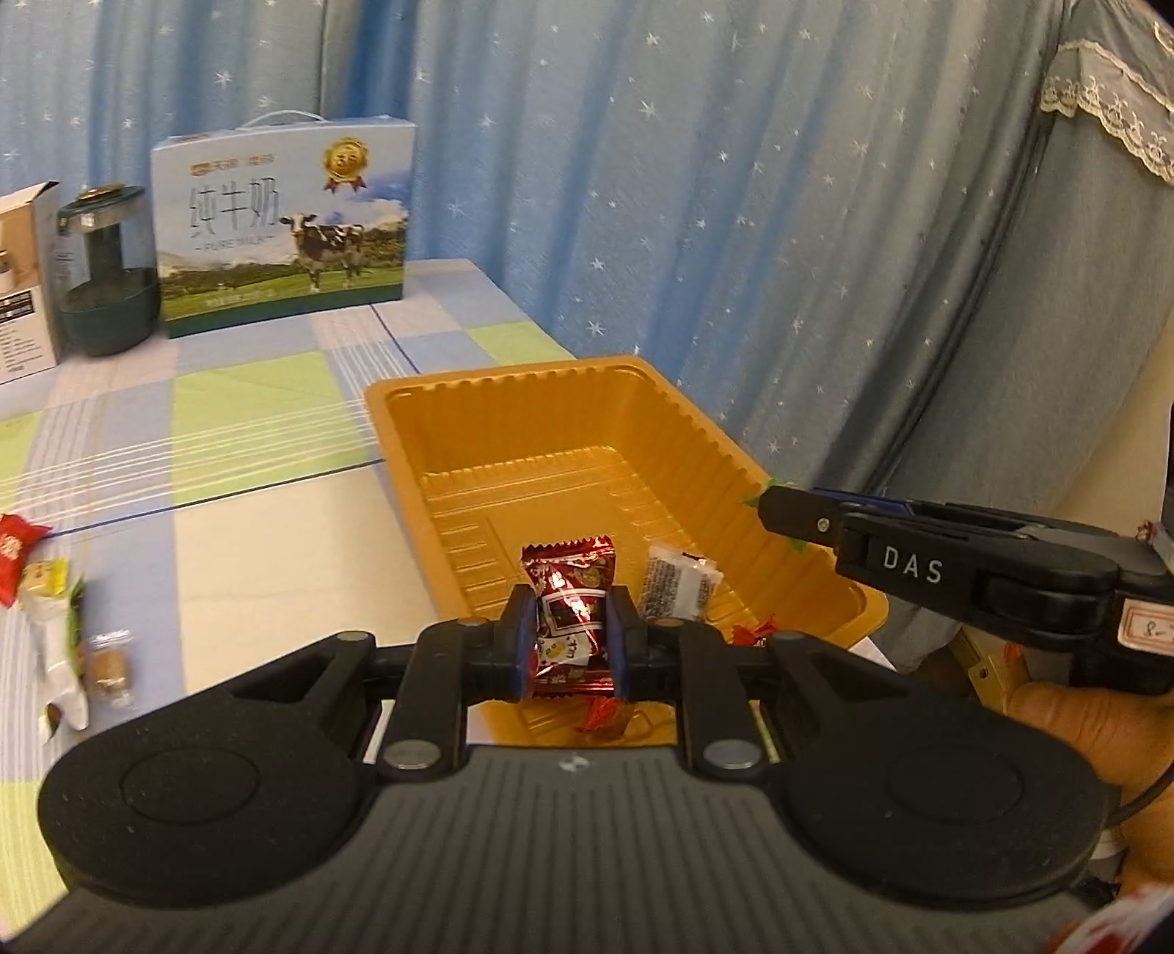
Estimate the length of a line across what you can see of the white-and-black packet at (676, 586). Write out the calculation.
Physical span ≈ 4.2 cm
Endpoints: (644, 580), (714, 593)
Span in the image = √((714 - 644)² + (593 - 580)²) = 71 px
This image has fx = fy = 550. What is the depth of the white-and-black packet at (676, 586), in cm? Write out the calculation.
Depth = focal length · physical span / span in the image = 550 · 4.2 / 71 = 32.5 cm
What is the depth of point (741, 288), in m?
0.975
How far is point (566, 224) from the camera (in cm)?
77.9
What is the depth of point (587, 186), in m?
0.744
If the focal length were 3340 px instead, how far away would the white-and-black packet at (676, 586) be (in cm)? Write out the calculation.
Depth = focal length · physical span / span in the image = 3340 · 4.2 / 71 = 197.6 cm
